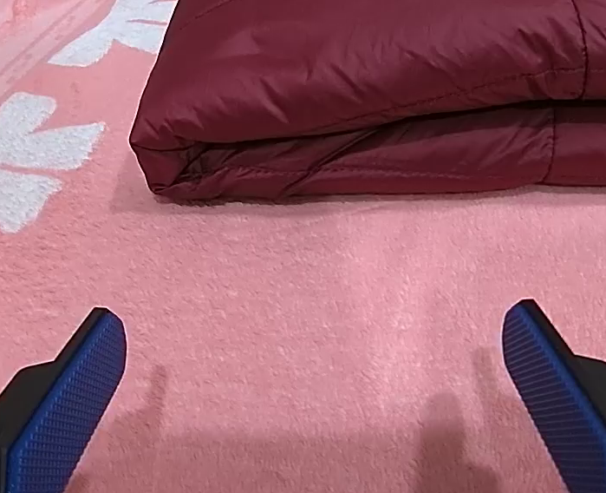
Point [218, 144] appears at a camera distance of 0.187 meters.
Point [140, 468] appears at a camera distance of 0.138 meters.
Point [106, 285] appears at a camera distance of 0.184 meters.
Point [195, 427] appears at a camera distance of 0.145 meters.
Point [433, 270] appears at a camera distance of 0.168 meters.
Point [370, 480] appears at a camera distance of 0.128 meters.
